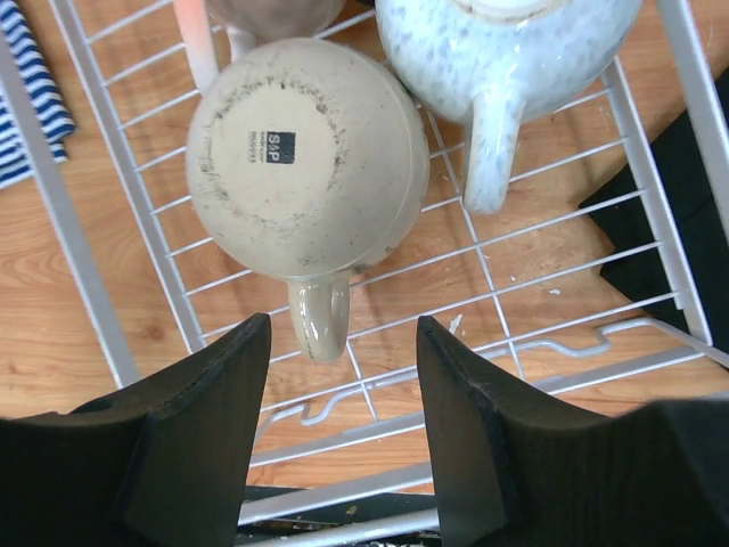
From the lens, the whitish-grey cup at 490,46 is about 5.5 inches away.
Of the dish rack at 65,227 and the beige cup at 302,160, the one with less distance to the fingertips is the beige cup.
In this image, the whitish-grey cup at 490,46 sits on the gripper's right.
